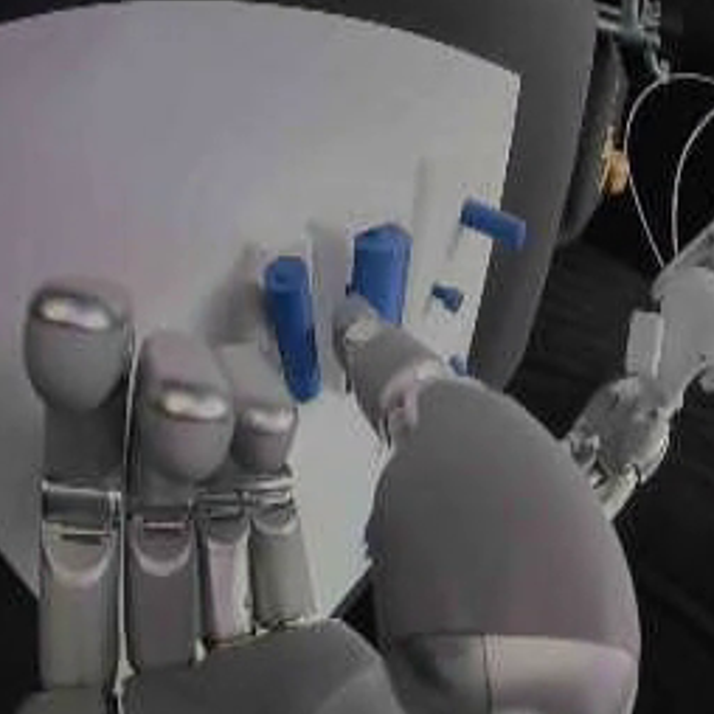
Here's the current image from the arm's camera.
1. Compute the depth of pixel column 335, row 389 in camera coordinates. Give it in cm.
The depth of pixel column 335, row 389 is 20.0 centimeters.
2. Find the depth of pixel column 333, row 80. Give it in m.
The camera is separated from pixel column 333, row 80 by 0.128 meters.
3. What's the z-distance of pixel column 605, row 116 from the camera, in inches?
In camera coordinates, pixel column 605, row 116 has a depth of 43.9 inches.
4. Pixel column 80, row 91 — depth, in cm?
The depth of pixel column 80, row 91 is 6.8 centimeters.
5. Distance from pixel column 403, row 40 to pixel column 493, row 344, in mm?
In the real scene, pixel column 493, row 344 and pixel column 403, row 40 are separated by 381 millimeters, point to point.
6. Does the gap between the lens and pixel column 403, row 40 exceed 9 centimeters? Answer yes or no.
Yes.
